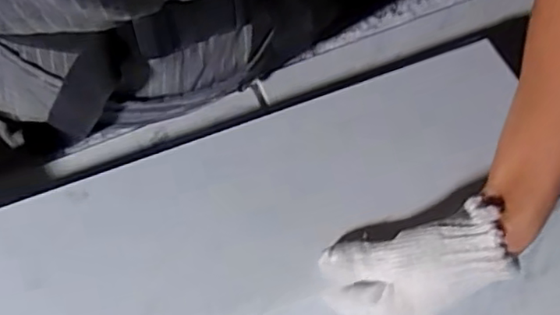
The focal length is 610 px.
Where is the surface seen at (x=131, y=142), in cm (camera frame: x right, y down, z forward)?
(-13.2, -1.3, 53.9)

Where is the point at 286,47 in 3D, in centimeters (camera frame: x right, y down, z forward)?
(0.5, -8.3, 47.0)

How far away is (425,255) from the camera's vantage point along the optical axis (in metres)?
0.374

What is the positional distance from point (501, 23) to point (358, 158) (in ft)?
0.767

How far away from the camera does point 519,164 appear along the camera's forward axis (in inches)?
14.67

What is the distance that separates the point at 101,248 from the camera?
436mm

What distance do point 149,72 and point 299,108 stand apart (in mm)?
128

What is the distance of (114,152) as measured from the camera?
53.4 cm

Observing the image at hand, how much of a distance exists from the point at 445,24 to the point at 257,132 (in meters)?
0.238

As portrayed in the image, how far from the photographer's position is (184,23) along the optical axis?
0.389 metres

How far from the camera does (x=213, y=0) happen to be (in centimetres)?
38.9

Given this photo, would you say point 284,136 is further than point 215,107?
No

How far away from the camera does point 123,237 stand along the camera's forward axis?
440mm

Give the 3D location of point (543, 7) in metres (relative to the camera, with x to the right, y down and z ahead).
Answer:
(0.153, -0.087, 0.363)

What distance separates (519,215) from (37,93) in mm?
339

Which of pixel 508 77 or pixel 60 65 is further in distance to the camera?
pixel 508 77

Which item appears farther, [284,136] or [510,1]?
[510,1]

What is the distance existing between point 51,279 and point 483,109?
35.5 cm

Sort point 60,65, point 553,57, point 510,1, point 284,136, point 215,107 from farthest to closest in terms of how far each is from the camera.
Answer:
point 510,1
point 215,107
point 284,136
point 60,65
point 553,57

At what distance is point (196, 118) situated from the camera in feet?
1.794

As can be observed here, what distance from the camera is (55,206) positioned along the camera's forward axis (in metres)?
0.452

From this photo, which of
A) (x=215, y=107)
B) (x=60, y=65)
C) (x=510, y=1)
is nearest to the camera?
(x=60, y=65)

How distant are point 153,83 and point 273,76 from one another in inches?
6.43
